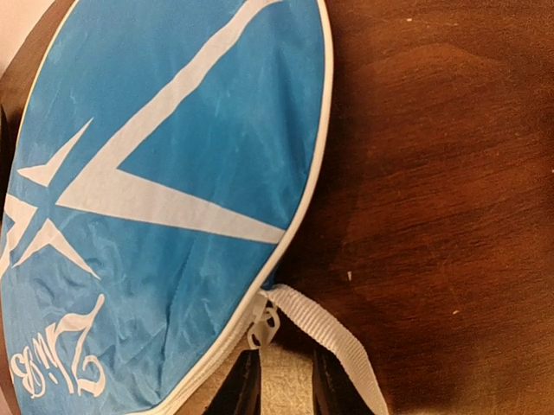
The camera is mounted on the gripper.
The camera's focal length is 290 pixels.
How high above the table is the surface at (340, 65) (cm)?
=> 0.0
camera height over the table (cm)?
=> 9.2
